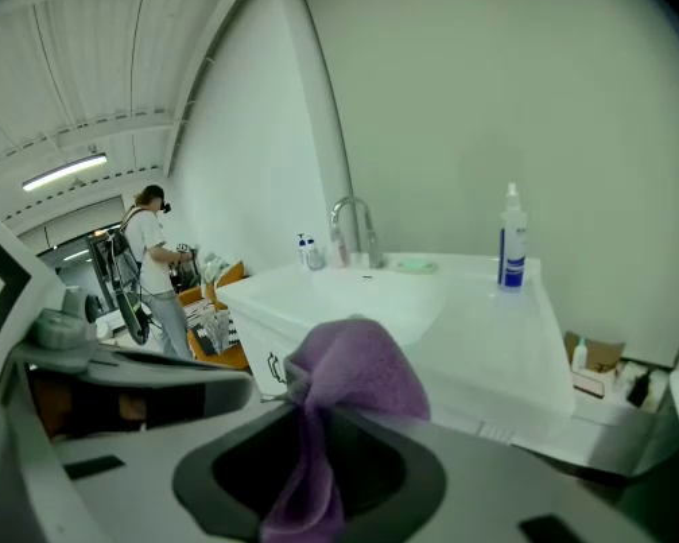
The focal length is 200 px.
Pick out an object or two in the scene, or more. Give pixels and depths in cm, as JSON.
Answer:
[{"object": "purple cloth", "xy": [352, 357], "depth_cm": 10.6}]

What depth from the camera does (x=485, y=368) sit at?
0.20 m

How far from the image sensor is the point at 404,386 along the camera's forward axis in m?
0.11

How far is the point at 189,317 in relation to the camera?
5.335ft

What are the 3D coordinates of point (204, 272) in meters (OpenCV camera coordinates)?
(-1.459, -0.017, 1.927)

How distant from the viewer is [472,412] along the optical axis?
0.582 feet

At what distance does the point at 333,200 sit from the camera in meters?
0.94

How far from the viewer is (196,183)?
207.5 cm

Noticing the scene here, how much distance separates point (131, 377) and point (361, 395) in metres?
0.11

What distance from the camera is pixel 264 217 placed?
4.140ft

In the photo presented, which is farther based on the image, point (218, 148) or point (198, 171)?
point (198, 171)

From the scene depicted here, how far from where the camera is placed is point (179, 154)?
2.36m

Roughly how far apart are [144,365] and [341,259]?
29.52 inches

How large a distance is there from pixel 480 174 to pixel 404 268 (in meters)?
0.45

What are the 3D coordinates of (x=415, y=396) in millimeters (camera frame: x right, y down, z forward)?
(48, 74, 107)

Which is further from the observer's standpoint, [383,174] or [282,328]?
[383,174]

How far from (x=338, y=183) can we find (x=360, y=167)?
0.13 m

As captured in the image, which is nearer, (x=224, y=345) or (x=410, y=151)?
(x=410, y=151)
